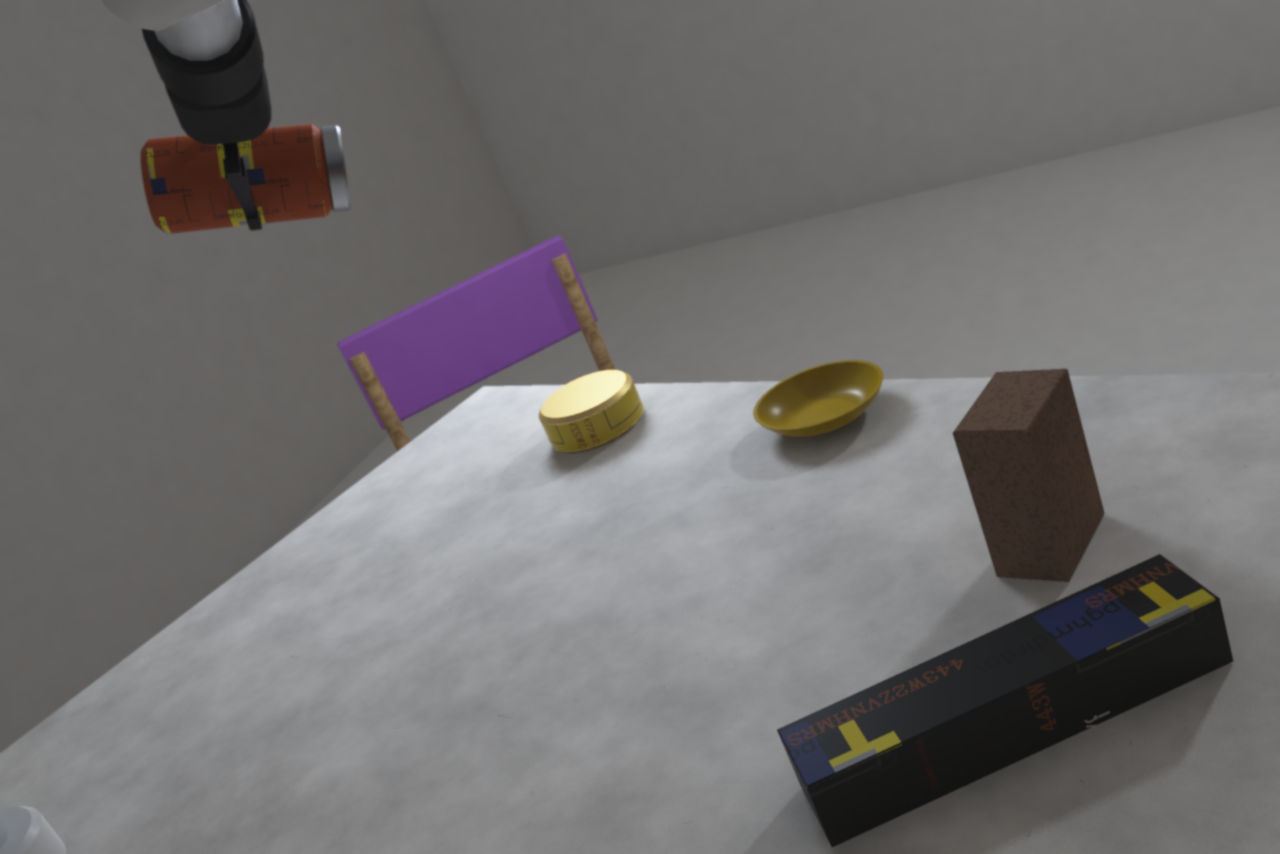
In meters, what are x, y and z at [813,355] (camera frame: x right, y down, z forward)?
(0.491, -0.202, 3.368)

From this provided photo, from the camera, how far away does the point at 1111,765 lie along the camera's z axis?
494 mm

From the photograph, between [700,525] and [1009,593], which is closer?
[1009,593]

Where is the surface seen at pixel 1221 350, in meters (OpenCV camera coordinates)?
(1.257, -0.165, 2.574)

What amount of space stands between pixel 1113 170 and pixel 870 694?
3629mm

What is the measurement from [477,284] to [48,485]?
64.81 inches

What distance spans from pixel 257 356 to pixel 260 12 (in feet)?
3.782

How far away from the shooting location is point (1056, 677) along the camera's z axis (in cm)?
50.2

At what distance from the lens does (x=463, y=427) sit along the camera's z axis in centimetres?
113.9

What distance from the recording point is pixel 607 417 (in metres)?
0.965

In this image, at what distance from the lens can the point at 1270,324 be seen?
8.504 ft

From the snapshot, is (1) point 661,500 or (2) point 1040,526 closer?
(2) point 1040,526

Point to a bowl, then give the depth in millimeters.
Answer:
[819,398], 893 millimeters

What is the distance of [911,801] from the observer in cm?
51.0

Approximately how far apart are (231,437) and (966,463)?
325.6 centimetres

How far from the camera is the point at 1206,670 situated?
1.695 feet

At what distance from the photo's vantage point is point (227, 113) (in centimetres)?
75.2

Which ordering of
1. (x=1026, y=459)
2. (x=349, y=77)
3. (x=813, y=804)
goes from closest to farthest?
(x=813, y=804) < (x=1026, y=459) < (x=349, y=77)
